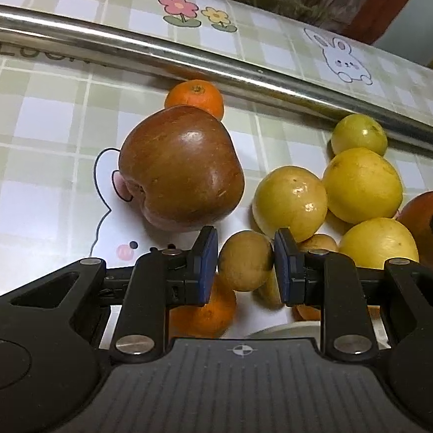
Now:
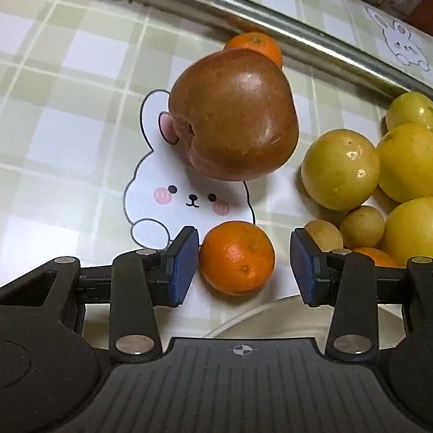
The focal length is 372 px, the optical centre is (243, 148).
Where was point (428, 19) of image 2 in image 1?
[369, 25]
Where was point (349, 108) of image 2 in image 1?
[294, 137]
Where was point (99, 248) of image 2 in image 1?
hidden
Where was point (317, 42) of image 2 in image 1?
[257, 79]
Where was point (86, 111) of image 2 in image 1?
[43, 179]
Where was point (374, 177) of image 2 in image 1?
[322, 209]
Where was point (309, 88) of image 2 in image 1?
[253, 124]
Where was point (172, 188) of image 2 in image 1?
[133, 244]
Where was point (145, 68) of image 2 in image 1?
[93, 128]
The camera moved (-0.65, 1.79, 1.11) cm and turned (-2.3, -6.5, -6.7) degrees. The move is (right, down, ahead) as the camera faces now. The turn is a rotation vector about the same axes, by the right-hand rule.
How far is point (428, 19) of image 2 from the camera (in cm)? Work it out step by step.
Same point in image 1: (369, 25)
Lens distortion: too large to triangulate
Depth ≈ 65.1 cm
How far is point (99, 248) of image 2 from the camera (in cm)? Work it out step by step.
Same point in image 1: hidden, so can't triangulate
Depth ≈ 15.8 cm
